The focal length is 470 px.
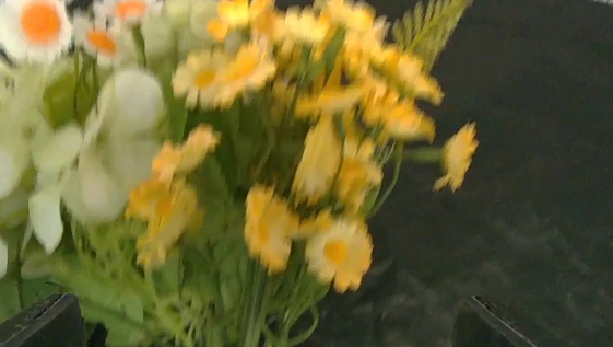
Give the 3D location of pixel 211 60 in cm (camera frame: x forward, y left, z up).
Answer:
(14.1, 2.9, 3.4)

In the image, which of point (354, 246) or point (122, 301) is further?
point (122, 301)

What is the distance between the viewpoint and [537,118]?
0.252 metres

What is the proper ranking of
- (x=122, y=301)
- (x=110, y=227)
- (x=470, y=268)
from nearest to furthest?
(x=110, y=227) < (x=122, y=301) < (x=470, y=268)

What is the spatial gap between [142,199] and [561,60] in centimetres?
23.0

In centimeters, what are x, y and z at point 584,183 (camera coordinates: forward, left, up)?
(24.3, -13.4, -0.4)

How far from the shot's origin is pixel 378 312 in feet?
0.747

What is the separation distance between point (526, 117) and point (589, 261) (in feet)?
0.243

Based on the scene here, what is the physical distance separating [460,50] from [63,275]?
0.223m

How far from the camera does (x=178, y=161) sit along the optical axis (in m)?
0.132

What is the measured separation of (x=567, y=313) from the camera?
0.744 feet

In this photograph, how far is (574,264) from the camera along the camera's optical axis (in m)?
0.233

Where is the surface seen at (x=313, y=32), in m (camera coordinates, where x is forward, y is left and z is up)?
(0.137, -0.002, 0.041)

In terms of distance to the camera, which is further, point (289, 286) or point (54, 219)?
point (289, 286)

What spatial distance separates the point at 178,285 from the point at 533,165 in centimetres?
18.1

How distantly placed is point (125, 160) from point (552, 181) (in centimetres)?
20.3

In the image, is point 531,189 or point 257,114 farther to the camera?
point 531,189

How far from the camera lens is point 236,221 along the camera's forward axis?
158 mm

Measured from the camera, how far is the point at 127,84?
0.138 meters

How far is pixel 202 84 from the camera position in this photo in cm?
13.8

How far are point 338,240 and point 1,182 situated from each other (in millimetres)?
107

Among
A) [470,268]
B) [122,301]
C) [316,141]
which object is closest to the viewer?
[316,141]

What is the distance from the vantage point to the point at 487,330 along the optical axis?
0.260 feet
